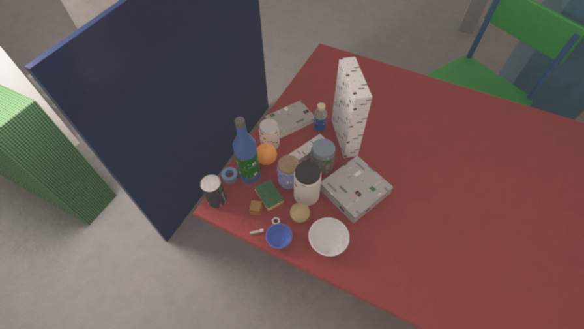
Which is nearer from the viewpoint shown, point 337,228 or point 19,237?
point 337,228

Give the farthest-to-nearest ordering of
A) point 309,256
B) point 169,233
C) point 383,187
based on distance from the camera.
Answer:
point 169,233
point 383,187
point 309,256

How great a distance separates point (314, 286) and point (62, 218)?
1.41 metres

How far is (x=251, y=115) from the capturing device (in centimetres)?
214.2

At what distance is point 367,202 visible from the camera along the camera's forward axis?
1.16 m

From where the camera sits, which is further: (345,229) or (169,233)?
(169,233)

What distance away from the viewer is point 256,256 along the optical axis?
5.713ft

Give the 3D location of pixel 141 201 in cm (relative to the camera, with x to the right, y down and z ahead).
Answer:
(-64.1, 15.7, 146.8)

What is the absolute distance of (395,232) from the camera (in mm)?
1142

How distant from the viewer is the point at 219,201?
1167 millimetres

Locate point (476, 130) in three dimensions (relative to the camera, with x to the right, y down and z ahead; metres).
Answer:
(0.744, -0.138, 1.390)

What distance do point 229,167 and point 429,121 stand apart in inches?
32.95

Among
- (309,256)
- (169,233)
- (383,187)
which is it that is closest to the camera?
(309,256)

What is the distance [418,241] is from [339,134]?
48.3cm

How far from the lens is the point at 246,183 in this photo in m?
1.25

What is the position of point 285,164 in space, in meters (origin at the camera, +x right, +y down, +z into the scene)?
(-0.021, 0.001, 1.167)

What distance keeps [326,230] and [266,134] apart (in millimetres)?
404

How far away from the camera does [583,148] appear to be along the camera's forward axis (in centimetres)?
133.2

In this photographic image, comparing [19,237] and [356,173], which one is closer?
[356,173]

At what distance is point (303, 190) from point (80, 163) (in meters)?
1.17

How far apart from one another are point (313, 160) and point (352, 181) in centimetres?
15.4

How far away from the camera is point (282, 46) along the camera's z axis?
2.71 m

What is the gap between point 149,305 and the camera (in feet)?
5.28
